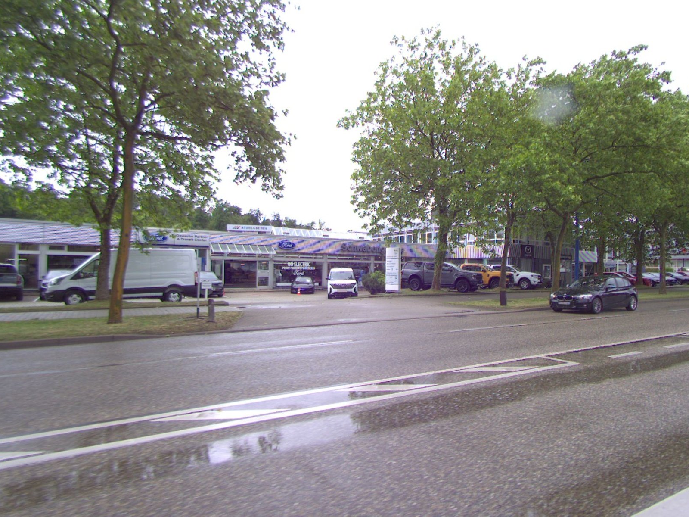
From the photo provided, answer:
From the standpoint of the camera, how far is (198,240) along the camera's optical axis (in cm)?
3174

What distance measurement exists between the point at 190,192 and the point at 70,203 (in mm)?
4355

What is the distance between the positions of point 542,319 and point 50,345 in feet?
41.0

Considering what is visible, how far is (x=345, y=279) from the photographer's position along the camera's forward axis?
24868mm

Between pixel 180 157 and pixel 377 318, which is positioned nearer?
pixel 377 318

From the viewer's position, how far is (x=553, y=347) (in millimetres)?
7759

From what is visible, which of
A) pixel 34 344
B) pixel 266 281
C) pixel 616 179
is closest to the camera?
pixel 34 344

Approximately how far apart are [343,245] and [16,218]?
75.7 ft

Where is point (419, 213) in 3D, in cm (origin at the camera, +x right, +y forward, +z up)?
(357, 2005, 207)

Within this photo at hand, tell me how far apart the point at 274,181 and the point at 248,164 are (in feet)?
3.07

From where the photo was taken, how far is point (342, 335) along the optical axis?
959 cm

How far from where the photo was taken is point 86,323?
10666mm

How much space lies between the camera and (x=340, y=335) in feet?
31.5

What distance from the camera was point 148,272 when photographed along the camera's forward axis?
19011 millimetres

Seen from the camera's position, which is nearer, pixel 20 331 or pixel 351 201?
pixel 20 331

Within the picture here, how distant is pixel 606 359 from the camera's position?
6.98m

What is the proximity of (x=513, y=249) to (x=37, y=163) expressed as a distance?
35.5 m

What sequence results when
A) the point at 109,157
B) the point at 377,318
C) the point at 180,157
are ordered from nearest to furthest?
the point at 377,318 → the point at 180,157 → the point at 109,157

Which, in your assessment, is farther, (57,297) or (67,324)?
(57,297)

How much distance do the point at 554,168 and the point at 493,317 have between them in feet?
25.2

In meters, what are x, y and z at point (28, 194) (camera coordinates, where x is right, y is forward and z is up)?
(-12.88, 17.80, 2.48)

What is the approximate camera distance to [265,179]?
1231 centimetres

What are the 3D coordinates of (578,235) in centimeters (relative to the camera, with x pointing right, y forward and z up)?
(1747, 3094, 160)
